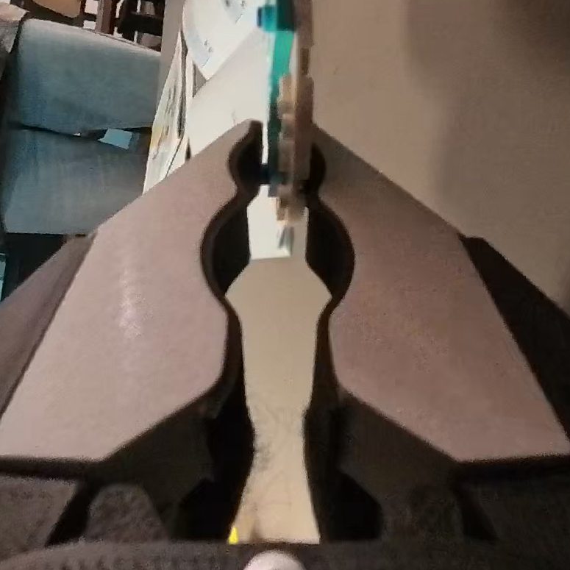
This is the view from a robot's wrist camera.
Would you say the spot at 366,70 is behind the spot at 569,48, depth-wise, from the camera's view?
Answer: yes
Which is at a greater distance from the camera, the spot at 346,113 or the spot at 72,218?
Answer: spot at 72,218
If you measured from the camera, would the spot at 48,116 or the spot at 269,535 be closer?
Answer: spot at 269,535
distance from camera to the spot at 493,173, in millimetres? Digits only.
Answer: 139
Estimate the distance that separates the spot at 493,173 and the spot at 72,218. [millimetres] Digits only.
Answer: 1097
